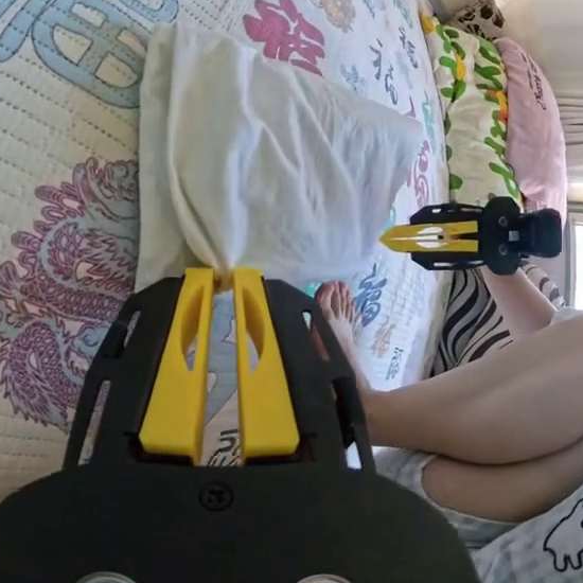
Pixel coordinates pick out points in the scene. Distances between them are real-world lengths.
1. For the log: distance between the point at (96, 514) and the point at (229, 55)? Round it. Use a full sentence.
Between the point at (96, 514) and the point at (229, 55), the distance is 21 centimetres.
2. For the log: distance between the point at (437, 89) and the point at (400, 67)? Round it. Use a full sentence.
Between the point at (437, 89) and the point at (400, 67), the distance is 41 centimetres.
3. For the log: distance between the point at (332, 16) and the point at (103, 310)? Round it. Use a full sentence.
Between the point at (332, 16) and the point at (103, 310), the distance is 40 centimetres.
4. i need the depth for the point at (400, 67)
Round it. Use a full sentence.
In camera coordinates, the point at (400, 67) has a depth of 44 centimetres.
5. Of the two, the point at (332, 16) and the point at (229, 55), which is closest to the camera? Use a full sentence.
Of the point at (332, 16) and the point at (229, 55), the one in front from the camera's view is the point at (229, 55).
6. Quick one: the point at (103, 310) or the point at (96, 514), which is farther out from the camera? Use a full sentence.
In this photo, of the point at (96, 514) and the point at (103, 310), the more distant one is the point at (103, 310).
